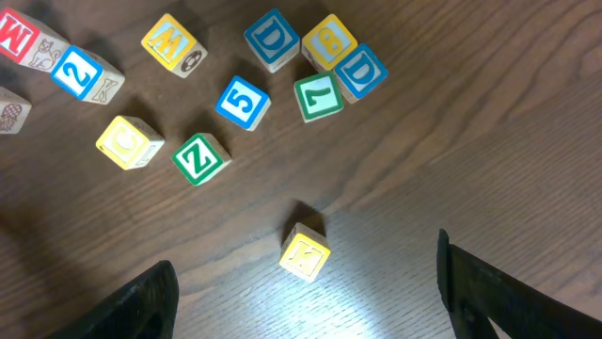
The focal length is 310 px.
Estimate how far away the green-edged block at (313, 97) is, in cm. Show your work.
True span ≈ 3.1 cm
Edge pixels: (298, 103), (339, 89)
Apparent span = sqrt((339 - 298)^2 + (103 - 89)^2) = 43 px
Depth = focal length * true span / apparent span = 310 * 3.1 / 43 = 22.3 cm
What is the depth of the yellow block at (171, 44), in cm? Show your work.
True span ≈ 3.0 cm
Edge pixels: (153, 27), (184, 56)
Apparent span = sqrt((184 - 153)^2 + (56 - 27)^2) = 42 px
Depth = focal length * true span / apparent span = 310 * 3.0 / 42 = 22.1 cm
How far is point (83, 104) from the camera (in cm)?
25.2
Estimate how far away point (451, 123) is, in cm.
26.1
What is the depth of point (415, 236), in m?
0.268
